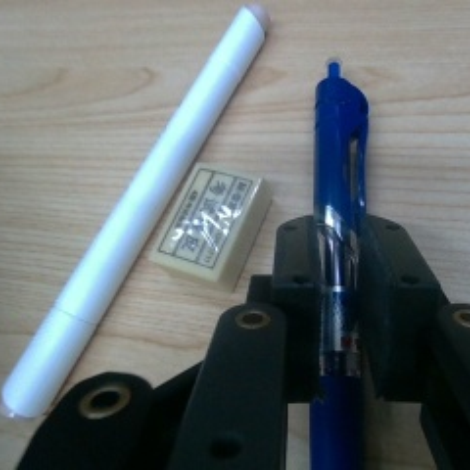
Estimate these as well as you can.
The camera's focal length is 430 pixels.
- From the middle of the image, which direction, right or left, should a sideways sweep go so that it meets the white pen near (143, 206) on its way to the border?
= left
- If the blue pen near (339, 187)'s image x-coordinate (increasing rightward) were mistakenly reported using the small cream eraser near (212, 228)'s, would the value be too small or too large?
= too small
- After a vertical flip of this frame, where would the blue pen near (339, 187) appear: left or right?
= right
